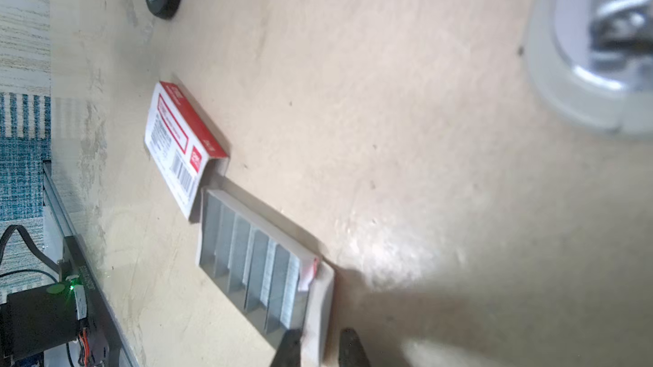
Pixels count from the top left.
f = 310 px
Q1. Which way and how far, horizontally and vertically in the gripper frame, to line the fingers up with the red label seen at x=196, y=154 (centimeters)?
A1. 5.8 centimeters left, 3.0 centimeters up

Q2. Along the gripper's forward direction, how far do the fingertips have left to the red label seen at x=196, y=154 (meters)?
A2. 0.076 meters

